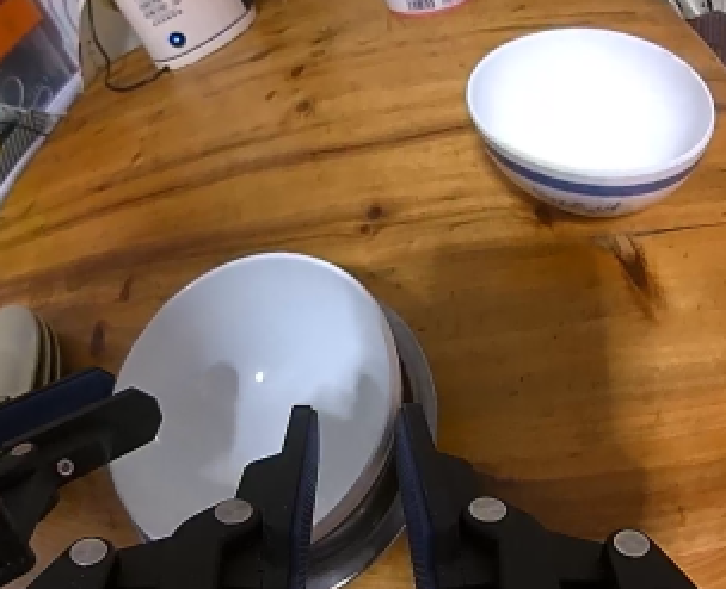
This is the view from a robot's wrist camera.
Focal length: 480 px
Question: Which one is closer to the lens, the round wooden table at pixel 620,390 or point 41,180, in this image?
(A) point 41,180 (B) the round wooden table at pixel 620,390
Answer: (B)

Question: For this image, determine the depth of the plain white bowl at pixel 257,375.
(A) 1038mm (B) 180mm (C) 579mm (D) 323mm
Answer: (B)

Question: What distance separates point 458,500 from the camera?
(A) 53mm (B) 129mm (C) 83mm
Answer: (C)

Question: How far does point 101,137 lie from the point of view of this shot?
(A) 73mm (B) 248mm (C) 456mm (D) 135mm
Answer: (C)

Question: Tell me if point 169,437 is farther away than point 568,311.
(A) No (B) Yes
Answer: (A)

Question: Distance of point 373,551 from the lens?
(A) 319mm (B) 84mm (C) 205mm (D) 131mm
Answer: (D)

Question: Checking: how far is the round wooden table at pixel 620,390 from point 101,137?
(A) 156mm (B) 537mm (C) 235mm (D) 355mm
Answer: (B)

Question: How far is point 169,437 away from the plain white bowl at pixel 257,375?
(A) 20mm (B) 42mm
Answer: (B)

